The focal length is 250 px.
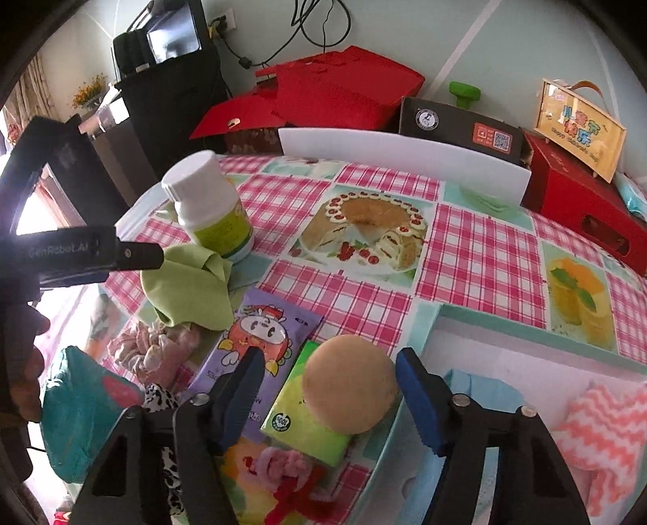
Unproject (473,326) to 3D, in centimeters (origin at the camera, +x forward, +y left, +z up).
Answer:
(14.1, -9.5, -2.7)

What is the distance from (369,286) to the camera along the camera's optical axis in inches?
7.54

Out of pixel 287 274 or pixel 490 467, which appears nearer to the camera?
pixel 490 467

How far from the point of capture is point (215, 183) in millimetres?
167

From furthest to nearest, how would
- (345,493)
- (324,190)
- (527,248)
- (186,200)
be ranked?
(324,190) > (527,248) > (186,200) > (345,493)

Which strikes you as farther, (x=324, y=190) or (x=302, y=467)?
(x=324, y=190)

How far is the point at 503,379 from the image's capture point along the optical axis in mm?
129

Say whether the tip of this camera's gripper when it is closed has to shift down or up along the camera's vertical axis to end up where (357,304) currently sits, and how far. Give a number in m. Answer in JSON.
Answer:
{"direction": "up", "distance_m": 0.022}

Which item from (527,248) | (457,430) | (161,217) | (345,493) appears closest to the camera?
(457,430)

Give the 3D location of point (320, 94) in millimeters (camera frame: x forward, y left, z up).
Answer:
(296, 12, 290)

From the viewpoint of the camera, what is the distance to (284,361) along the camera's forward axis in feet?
0.49

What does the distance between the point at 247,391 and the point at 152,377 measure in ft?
0.39

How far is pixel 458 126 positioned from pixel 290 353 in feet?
1.10

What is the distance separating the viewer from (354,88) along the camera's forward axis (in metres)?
0.28

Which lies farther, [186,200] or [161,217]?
[161,217]

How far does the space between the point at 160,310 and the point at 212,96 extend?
2.260 ft

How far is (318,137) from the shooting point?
34.9 centimetres

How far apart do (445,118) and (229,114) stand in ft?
1.55

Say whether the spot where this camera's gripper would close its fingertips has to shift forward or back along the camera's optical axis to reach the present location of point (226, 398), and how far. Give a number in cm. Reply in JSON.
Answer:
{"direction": "back", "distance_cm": 5.4}

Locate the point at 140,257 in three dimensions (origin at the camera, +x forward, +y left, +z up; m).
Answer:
(0.123, 0.118, 0.017)

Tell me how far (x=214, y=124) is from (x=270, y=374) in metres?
0.58

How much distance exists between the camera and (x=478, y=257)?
0.636ft

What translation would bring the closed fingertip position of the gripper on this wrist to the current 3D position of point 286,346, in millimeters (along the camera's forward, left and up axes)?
(25, 28, -3)

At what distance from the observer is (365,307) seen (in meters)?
0.18

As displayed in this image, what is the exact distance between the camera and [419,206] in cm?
23.8

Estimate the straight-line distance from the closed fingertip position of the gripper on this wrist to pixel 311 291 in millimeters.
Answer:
75

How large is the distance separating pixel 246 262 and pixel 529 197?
434 millimetres
